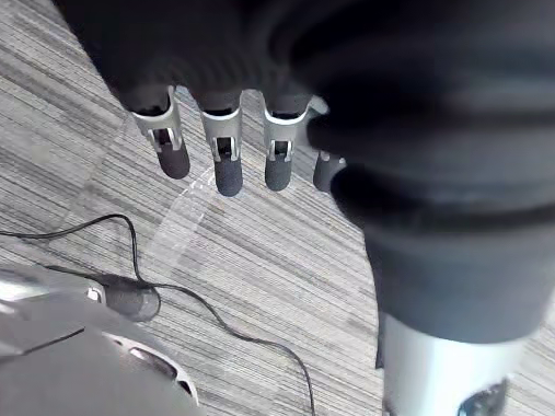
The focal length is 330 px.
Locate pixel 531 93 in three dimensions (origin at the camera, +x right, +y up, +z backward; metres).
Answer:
(0.036, 0.016, -0.050)

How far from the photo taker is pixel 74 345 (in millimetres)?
153

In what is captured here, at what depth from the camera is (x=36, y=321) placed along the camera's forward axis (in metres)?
0.16

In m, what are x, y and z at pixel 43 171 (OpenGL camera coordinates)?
(-0.364, 0.056, -0.512)

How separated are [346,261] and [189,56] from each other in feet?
2.08

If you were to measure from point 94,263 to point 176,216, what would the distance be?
0.493ft

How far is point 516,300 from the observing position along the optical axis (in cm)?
6.4

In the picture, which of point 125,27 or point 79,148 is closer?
point 125,27

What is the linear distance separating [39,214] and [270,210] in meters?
0.38

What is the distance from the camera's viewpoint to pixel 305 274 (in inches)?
25.55

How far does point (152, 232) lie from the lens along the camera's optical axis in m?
0.56

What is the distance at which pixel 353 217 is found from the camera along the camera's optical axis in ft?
0.24

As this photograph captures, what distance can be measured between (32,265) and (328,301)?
51.9 cm

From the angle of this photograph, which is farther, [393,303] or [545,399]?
[545,399]

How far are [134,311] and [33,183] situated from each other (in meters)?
0.25

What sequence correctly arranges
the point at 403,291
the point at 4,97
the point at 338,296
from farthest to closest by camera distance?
the point at 338,296
the point at 4,97
the point at 403,291

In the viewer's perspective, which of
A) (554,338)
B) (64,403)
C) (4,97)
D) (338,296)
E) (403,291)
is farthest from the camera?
(554,338)

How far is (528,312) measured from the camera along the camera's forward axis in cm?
6.7

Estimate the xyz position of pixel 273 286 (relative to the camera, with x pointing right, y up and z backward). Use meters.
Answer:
(-0.009, -0.150, -0.628)

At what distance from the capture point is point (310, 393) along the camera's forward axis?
0.65 m

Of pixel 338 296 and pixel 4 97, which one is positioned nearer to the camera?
pixel 4 97

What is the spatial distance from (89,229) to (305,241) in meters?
0.38

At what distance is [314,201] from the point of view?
0.66 meters
